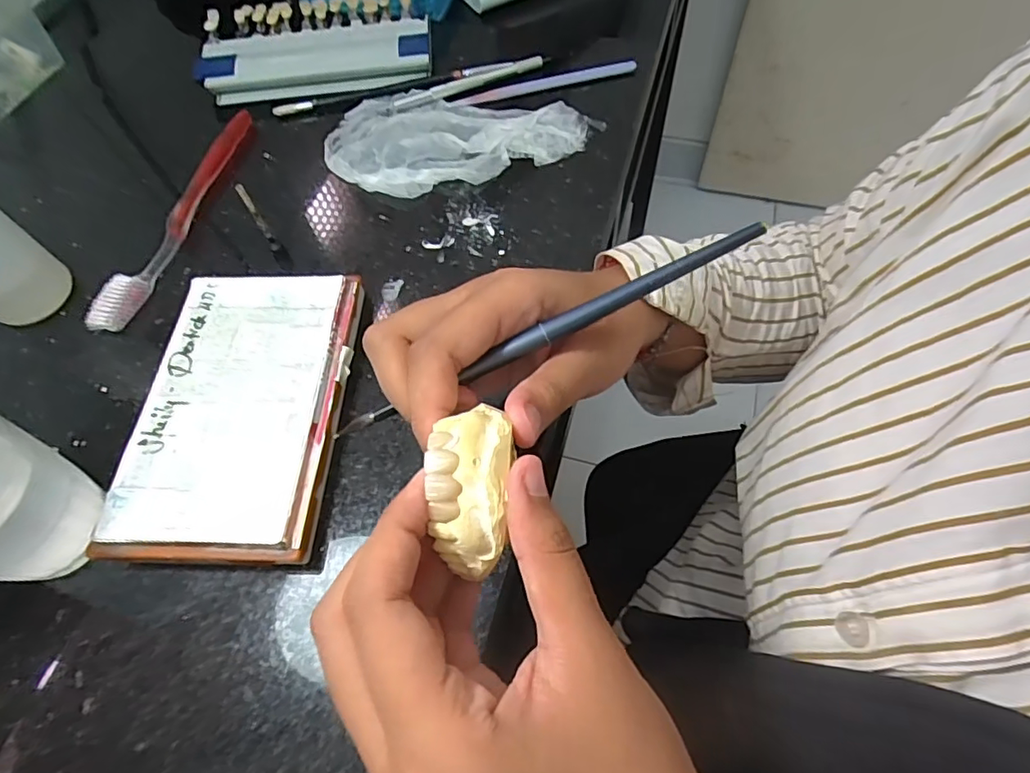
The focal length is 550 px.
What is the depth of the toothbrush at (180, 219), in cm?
35.3
